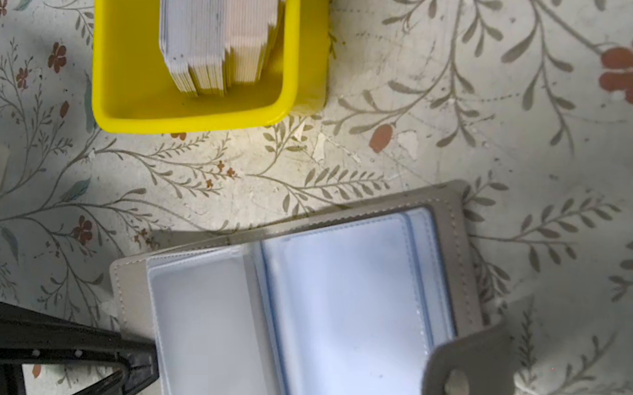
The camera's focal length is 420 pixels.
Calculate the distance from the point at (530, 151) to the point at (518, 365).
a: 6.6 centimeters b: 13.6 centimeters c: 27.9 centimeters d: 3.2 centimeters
a
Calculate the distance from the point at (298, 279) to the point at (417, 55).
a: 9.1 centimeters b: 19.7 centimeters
a
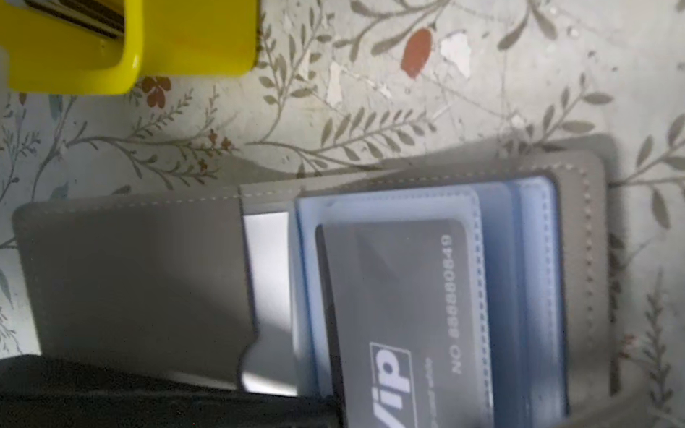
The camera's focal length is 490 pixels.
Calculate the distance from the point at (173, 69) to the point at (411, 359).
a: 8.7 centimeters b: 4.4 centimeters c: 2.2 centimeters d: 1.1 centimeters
a
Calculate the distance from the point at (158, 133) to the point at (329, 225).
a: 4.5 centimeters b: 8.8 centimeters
b
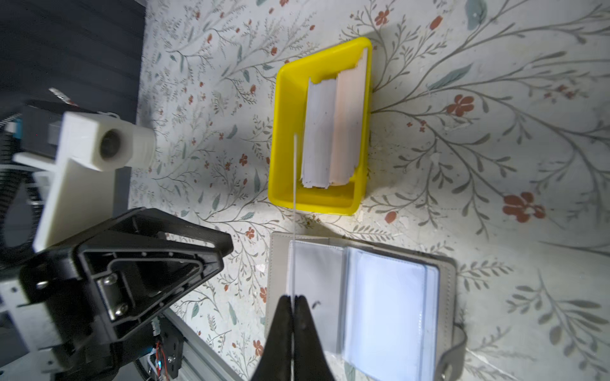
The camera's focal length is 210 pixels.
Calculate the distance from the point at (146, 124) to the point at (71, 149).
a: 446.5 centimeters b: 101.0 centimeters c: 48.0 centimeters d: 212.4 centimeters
c
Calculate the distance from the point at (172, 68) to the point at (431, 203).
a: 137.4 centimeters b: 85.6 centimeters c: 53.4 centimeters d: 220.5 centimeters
c
